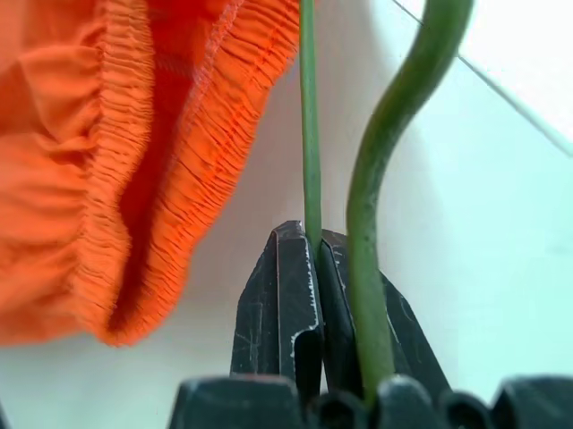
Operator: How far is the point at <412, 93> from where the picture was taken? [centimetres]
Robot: The estimated depth of the point at <412, 93> from the camera is 6.0cm.
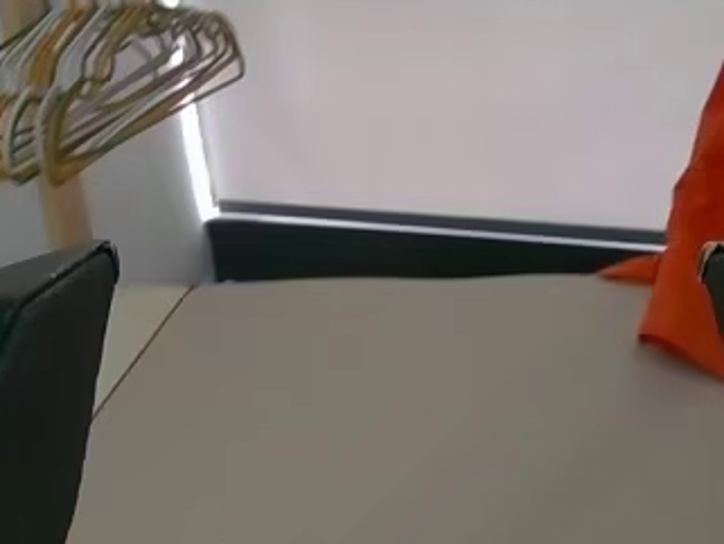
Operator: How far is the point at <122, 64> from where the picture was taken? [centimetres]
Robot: The estimated depth of the point at <122, 64> from the camera is 80.1cm.
